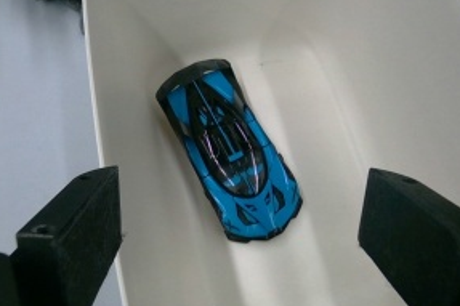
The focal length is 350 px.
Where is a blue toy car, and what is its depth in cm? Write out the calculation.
Position in the image: (250, 185)
Opposite edges: (188, 67), (275, 234)
Size in pixels = √((275 - 188)² + (234 - 67)²) = 188 px
Physical size ≈ 14.9 cm
Depth = focal length × physical size / size in pixels = 350 × 14.9 / 188 = 27.7 cm
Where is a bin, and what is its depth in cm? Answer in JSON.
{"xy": [375, 77], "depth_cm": 26.5}
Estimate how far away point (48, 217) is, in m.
0.072
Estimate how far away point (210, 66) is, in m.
0.286
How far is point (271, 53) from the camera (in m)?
0.331
